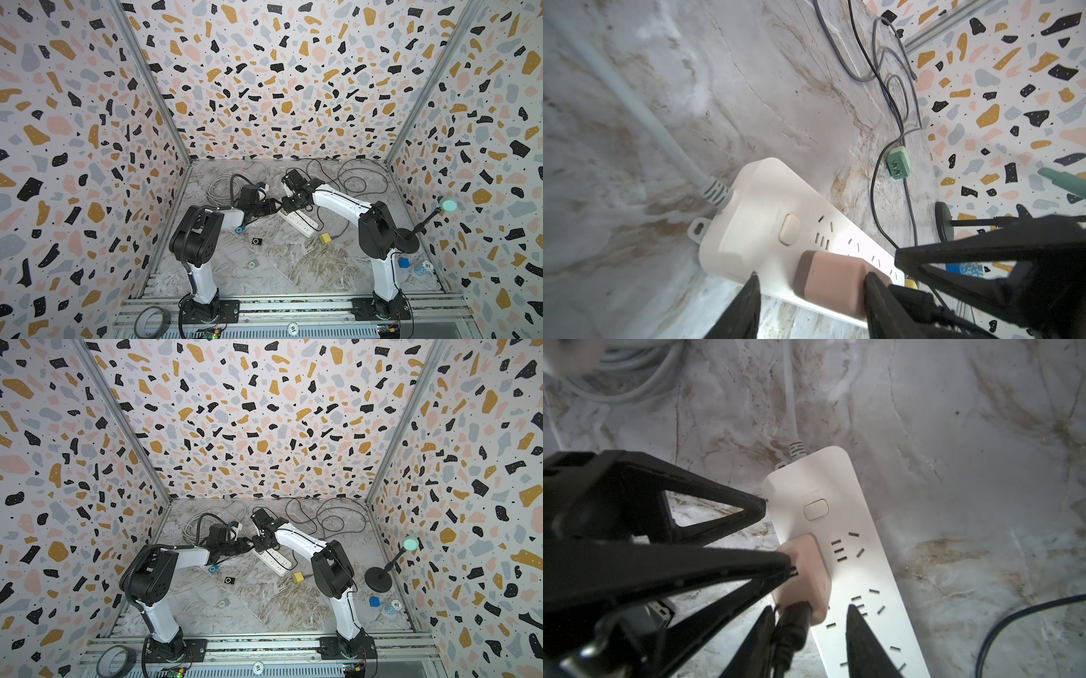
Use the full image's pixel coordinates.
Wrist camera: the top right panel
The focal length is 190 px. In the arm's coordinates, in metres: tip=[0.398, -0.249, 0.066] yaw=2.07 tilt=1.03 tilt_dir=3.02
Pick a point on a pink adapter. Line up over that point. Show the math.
Pink adapter: at (833, 282)
Spot straight below the gripper: (779, 277)
Offset right in the image ≈ 0.013 m
Offset up in the image ≈ 0.000 m
Image right, in the arm's axes = (cos(yaw), sin(yaw)) = (cos(2.07), sin(2.07)) = (-0.479, 0.878)
Image up, in the arm's axes = (-sin(yaw), cos(yaw)) = (-0.878, -0.479)
Move = offset right × image right + offset up × image up = 0.013 × (-0.479, 0.878) + 0.000 × (-0.878, -0.479) = (-0.006, 0.011) m
New position = tip + move = (0.398, -0.249) + (-0.006, 0.011) = (0.392, -0.238) m
Distance to move = √((-0.006)² + 0.011²) = 0.013 m
Lined up before moving (within 0.02 m)? 0.013 < 0.02, so yes
